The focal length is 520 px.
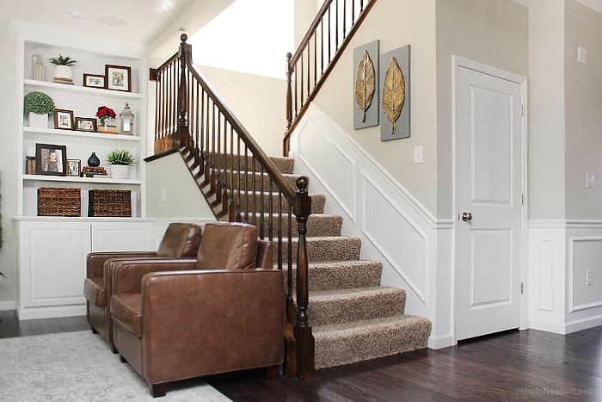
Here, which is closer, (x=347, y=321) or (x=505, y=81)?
(x=347, y=321)

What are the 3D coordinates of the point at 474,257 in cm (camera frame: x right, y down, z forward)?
(125, 41, 372)

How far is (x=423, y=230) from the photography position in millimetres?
3535

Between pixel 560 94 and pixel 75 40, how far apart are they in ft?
14.4

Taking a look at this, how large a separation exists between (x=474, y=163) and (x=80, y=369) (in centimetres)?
292

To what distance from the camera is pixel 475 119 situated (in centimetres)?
377

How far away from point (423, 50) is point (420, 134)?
1.92 ft

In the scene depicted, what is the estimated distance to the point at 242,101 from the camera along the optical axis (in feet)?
20.1

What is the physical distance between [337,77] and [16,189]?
311 centimetres

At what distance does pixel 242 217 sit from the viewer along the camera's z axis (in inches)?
144

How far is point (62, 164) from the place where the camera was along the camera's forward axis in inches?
197

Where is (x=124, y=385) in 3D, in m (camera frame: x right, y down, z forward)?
(-0.92, 0.95, 2.67)

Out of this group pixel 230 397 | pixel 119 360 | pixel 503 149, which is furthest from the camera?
pixel 503 149

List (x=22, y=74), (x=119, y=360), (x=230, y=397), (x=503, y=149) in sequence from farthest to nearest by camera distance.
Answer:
(x=22, y=74), (x=503, y=149), (x=119, y=360), (x=230, y=397)

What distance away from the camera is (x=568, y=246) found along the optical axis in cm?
400

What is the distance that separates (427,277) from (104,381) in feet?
6.88

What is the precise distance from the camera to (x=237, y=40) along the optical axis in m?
6.20

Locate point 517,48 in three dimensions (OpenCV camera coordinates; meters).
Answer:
(1.72, -1.21, 4.11)

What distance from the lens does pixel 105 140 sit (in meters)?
5.32

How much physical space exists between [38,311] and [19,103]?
188 centimetres

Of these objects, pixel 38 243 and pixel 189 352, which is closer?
pixel 189 352

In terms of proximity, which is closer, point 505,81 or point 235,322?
point 235,322

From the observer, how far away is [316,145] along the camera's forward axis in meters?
4.71
